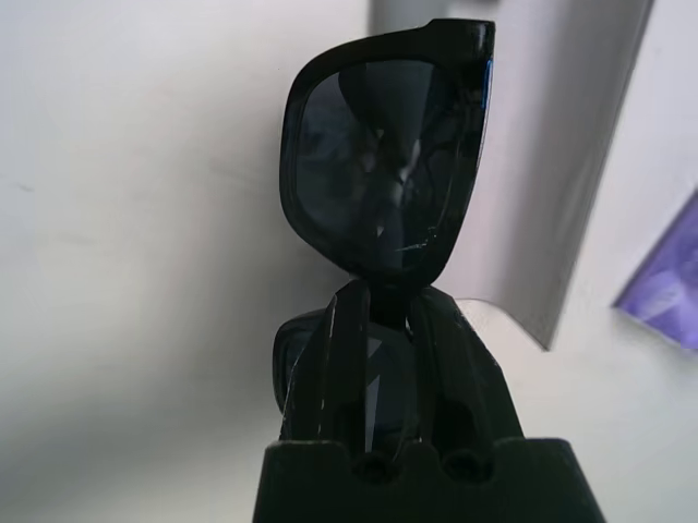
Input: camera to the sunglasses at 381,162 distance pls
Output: ~4.5 inches
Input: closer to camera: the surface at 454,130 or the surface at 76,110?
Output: The surface at 454,130
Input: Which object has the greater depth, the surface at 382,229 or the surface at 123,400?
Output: The surface at 123,400
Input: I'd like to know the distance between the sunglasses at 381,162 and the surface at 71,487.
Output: ~8.5 inches
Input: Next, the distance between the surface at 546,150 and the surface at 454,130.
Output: ~5.5 inches
